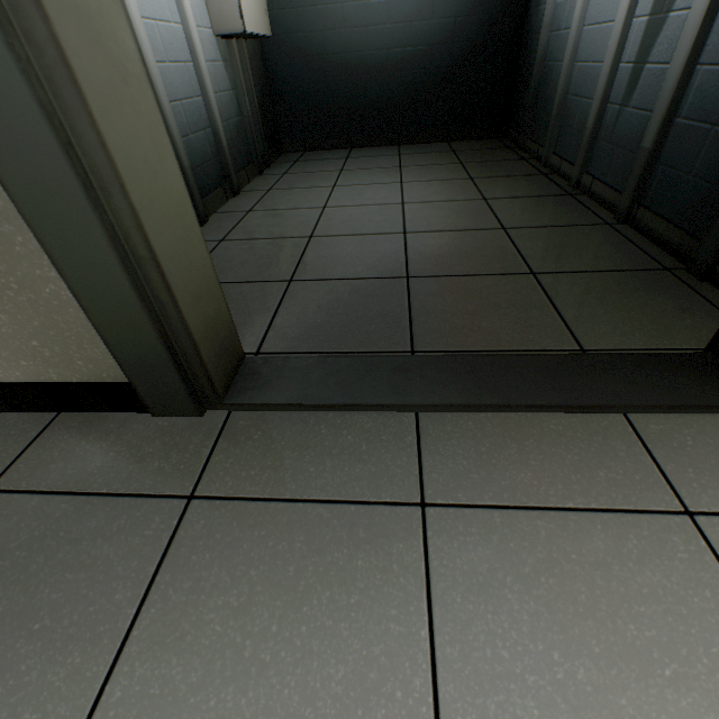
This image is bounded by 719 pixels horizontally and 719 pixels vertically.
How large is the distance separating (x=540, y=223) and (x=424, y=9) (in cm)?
269

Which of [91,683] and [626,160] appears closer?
[91,683]

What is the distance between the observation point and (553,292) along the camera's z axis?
4.36 ft

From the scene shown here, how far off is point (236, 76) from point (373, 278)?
2.39m

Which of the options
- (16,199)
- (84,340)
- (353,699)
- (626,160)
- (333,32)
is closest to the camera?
(353,699)

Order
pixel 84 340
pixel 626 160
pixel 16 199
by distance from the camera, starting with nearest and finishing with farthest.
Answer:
pixel 16 199 → pixel 84 340 → pixel 626 160

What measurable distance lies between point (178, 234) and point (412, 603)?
848mm

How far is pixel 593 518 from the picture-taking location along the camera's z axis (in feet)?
2.27

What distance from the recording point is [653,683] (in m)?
0.51

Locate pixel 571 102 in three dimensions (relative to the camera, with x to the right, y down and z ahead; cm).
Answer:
(138, -167, 234)

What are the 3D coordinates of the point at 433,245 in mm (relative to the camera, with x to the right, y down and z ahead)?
(355, -550, 1734)

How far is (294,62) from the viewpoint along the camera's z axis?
11.2 feet

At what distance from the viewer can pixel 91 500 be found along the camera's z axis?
80cm

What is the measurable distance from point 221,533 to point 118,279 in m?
0.55

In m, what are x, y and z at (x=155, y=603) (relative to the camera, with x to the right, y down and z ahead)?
(-0.36, 0.43, 0.63)

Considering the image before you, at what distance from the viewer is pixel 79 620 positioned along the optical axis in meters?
0.62

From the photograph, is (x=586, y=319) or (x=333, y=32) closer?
(x=586, y=319)

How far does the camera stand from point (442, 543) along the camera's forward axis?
2.22 feet

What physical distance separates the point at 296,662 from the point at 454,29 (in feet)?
14.5

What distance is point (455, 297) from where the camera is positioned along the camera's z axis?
135 centimetres

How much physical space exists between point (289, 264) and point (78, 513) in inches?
48.2

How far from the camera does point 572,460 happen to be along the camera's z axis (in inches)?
31.1

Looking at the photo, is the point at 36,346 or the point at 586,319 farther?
the point at 586,319
